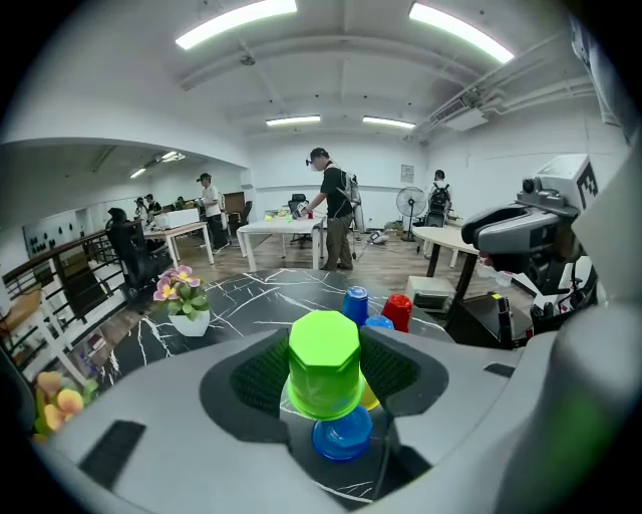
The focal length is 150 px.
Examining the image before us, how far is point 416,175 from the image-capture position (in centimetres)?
384.8

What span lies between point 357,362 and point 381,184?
4772 mm

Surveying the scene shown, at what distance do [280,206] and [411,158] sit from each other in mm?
4204

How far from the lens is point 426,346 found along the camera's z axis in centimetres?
6.2

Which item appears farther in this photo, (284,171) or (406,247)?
(284,171)

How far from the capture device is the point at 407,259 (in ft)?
8.549

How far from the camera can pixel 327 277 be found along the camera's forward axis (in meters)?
0.533

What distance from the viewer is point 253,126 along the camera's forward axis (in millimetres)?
3102

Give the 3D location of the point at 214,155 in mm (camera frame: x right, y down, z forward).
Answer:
(-2379, -2211, 2551)

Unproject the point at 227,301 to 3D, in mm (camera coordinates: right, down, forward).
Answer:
(-274, 132, 385)

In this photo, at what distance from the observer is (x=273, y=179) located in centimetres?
402.7

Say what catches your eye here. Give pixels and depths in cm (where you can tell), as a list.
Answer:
- yellow cup (369, 397)
- green cup (325, 363): 9.1 cm
- fan (411, 201): 352.8 cm

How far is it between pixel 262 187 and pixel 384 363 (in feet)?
16.059

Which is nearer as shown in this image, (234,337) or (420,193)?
(234,337)

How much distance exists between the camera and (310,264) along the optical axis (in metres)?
2.409

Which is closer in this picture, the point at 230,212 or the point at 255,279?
the point at 255,279

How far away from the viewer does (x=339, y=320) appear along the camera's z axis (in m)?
0.115

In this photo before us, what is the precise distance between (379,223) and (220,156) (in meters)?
4.591
